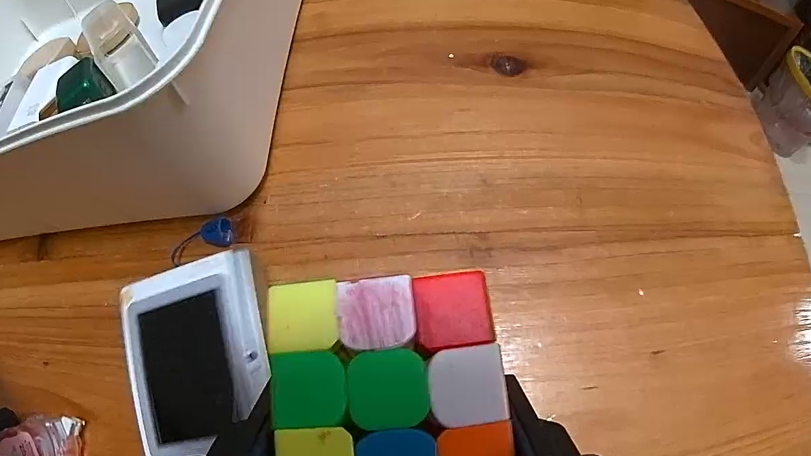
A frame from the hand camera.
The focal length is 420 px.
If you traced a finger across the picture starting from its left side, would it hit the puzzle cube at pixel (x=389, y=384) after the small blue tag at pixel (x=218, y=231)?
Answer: Yes.
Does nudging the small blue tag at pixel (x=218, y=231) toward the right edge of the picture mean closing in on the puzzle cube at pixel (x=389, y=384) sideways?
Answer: Yes.
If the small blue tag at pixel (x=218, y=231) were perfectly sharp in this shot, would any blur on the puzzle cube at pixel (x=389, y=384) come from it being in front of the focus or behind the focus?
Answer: In front of the focus.
